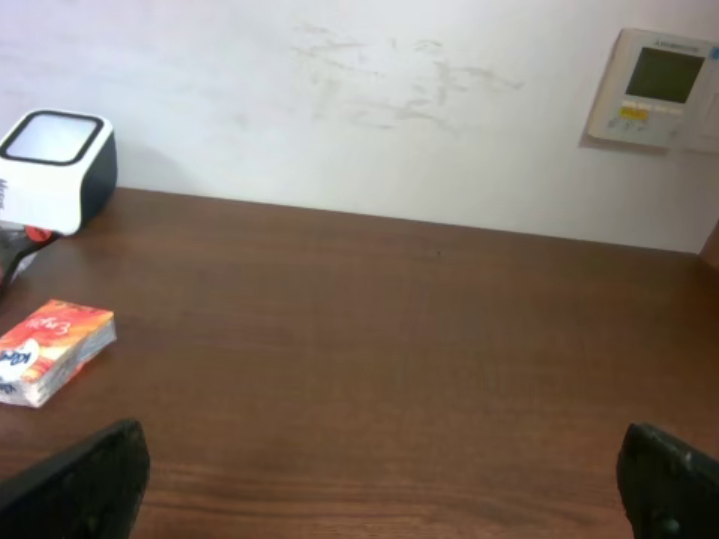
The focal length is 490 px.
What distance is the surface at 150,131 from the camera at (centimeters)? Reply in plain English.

About 57.5 centimeters.

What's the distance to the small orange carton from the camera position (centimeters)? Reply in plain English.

The small orange carton sits about 30.2 centimeters away.

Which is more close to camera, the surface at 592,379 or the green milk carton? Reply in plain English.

There isn't a green milk carton in this view.

